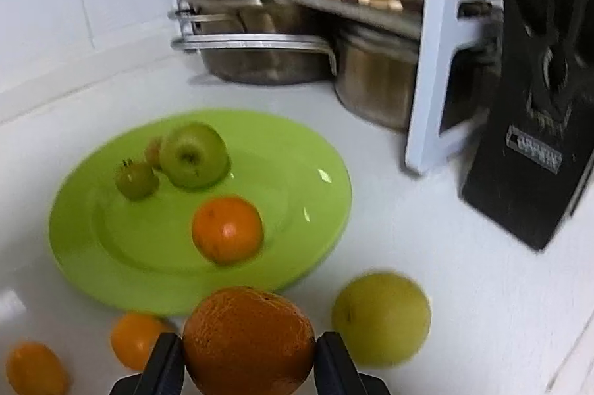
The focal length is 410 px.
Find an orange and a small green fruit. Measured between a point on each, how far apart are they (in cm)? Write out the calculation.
Orange: pixel (248, 340), depth ≈ 10.8 cm
Small green fruit: pixel (380, 313), depth ≈ 17.7 cm
Gap across the image ≈ 6.1 cm
Depth gap = 17.7 − 10.8 = 6.9 cm
Straight-line distance = √(gap across the image² + depth gap²) = √(6.1² + 6.9²) = 9.2 cm
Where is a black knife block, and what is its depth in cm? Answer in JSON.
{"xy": [533, 162], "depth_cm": 22.0}
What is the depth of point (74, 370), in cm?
20.9
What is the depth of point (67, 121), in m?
0.434
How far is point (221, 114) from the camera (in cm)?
36.4
